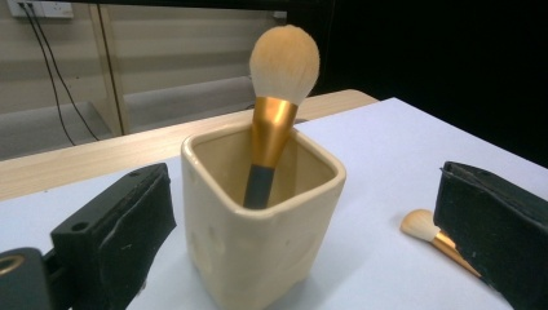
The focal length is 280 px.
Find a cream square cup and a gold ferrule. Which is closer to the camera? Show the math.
Cream square cup: at (253, 247), depth ≈ 14.1 cm
Gold ferrule: at (274, 113), depth ≈ 18.3 cm
Comparison: 14.1 < 18.3
Closer to the camera: cream square cup
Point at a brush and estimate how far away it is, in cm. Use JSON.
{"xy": [284, 61], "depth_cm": 17.4}
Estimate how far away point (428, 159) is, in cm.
40.9
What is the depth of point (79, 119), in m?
1.246
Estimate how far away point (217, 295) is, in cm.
18.5
